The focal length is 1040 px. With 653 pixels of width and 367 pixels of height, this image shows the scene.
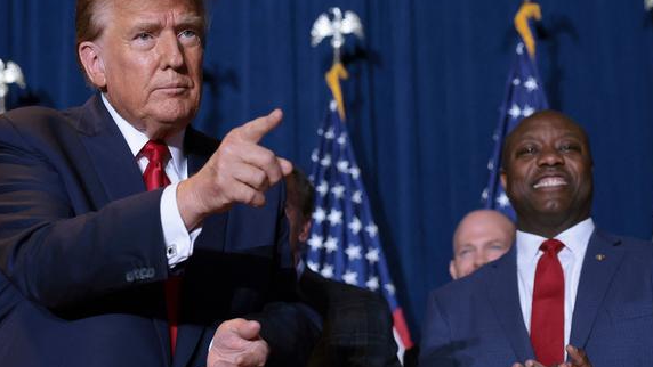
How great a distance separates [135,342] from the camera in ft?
4.82

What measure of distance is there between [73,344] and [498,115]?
3852mm

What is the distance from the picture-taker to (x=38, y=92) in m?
5.42

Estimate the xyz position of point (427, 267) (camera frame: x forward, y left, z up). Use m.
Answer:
(5.04, -0.49, -0.41)

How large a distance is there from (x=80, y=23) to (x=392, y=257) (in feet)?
11.4

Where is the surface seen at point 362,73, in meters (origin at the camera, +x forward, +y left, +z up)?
(5.20, -0.18, 0.55)

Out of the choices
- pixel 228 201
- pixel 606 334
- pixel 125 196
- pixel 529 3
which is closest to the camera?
pixel 228 201

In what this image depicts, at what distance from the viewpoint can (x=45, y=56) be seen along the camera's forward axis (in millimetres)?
5471

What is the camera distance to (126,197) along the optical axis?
4.80 ft

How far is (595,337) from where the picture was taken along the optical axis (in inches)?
108

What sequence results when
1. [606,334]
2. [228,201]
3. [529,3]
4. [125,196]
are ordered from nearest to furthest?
[228,201] < [125,196] < [606,334] < [529,3]

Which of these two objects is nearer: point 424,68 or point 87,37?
point 87,37

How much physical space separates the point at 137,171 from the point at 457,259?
2.69 meters

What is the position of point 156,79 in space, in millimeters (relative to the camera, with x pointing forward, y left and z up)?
(1643, 267, 165)

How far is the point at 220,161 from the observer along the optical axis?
4.21ft

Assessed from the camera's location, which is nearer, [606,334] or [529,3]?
[606,334]

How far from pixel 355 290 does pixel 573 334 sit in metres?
1.31

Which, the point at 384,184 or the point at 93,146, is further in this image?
the point at 384,184

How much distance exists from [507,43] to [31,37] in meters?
2.47

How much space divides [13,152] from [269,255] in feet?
1.42

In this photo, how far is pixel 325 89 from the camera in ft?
17.1

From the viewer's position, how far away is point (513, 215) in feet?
14.8

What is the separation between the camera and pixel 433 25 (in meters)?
5.21
